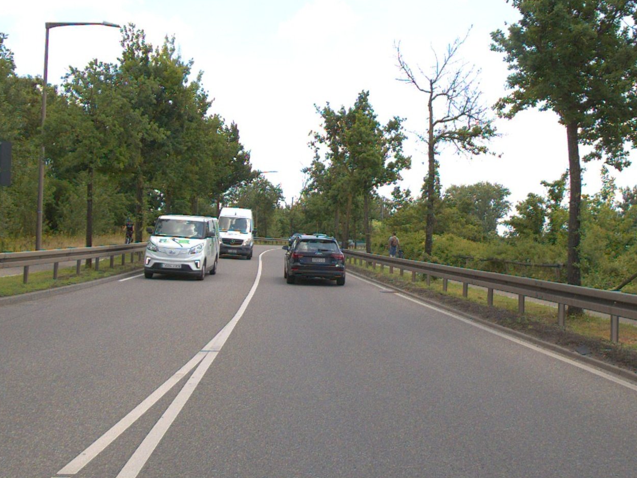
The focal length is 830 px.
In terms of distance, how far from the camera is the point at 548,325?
42.4ft

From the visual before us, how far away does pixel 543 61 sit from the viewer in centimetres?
1423

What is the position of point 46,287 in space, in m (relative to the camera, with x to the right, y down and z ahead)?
(-5.99, 1.01, 18.42)

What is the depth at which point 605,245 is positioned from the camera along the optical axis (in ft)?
79.0

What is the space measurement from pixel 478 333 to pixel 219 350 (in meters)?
4.54

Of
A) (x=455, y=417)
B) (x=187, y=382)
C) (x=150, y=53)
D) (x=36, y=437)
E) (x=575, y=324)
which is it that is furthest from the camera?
(x=150, y=53)

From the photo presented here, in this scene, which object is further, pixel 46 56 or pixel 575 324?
pixel 46 56

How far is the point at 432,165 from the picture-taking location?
1065 inches

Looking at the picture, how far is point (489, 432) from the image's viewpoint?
21.2 ft

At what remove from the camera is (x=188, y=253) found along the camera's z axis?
2516 cm

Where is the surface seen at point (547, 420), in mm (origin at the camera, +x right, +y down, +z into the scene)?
(1957, 1473, 7025)

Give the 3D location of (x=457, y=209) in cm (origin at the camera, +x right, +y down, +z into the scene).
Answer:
(963, -194, 5710)

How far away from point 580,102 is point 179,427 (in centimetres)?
1124

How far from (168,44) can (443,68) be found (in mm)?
15542

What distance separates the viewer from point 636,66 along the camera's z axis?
13293mm

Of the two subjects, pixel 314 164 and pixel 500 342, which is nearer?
pixel 500 342

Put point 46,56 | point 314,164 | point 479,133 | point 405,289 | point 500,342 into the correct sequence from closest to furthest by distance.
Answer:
point 500,342 → point 405,289 → point 479,133 → point 46,56 → point 314,164

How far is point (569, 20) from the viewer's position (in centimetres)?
1359

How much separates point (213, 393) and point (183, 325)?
5.62m

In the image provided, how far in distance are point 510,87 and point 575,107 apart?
1215 millimetres

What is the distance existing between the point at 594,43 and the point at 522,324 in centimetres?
517

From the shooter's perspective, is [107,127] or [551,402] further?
[107,127]

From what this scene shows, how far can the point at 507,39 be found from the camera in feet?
47.3
